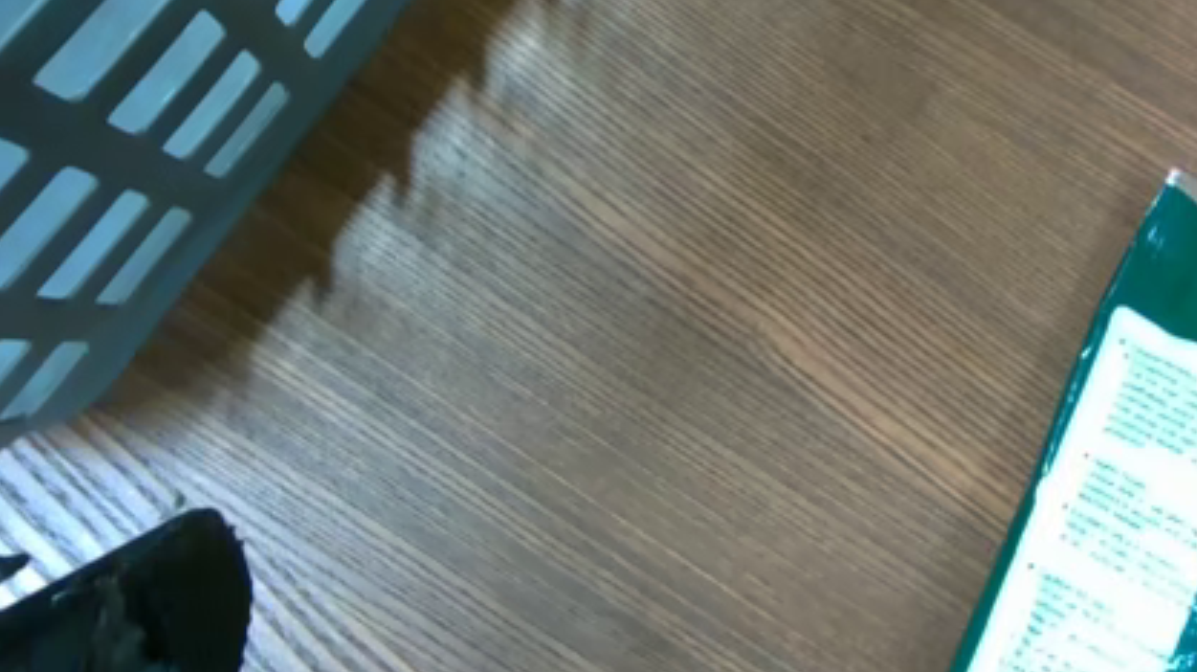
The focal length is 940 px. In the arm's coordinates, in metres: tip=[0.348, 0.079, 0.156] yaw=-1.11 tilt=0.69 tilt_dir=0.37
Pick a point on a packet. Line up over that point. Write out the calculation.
Packet: at (1192, 489)
Going straight down, the gripper lands at: (689, 489)
Gap right in the picture ≈ 0.139 m
Gap up in the picture ≈ 0.001 m
Picture right, in the arm's axes = (cos(yaw), sin(yaw)) = (cos(-1.11), sin(-1.11)) = (0.445, -0.896)
Picture up, in the arm's axes = (-sin(yaw), cos(yaw)) = (0.896, 0.445)
Move = gap right × picture right + gap up × picture up = 0.139 × (0.445, -0.896) + 0.001 × (0.896, 0.445) = (0.063, -0.124) m
Target = tip + move = (0.348, 0.079) + (0.063, -0.124) = (0.411, -0.045) m
Length of the move = √(0.063² + (-0.124)²) = 0.139 m
Lined up to begin with (within 0.02 m)? 0.139 ≥ 0.02, so no
